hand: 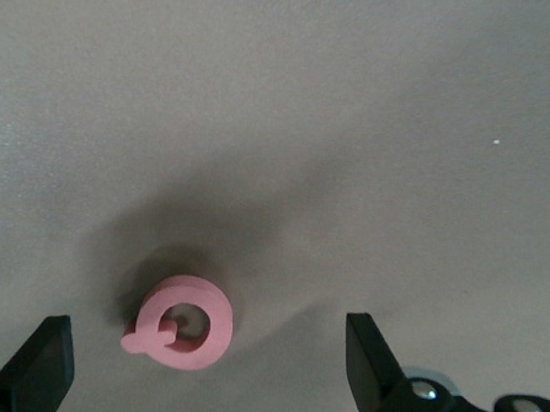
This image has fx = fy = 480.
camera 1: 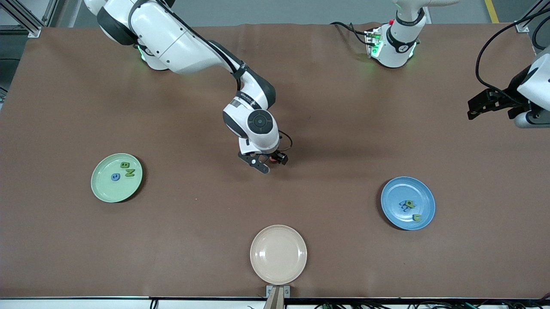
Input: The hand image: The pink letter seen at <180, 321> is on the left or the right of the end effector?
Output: Left.
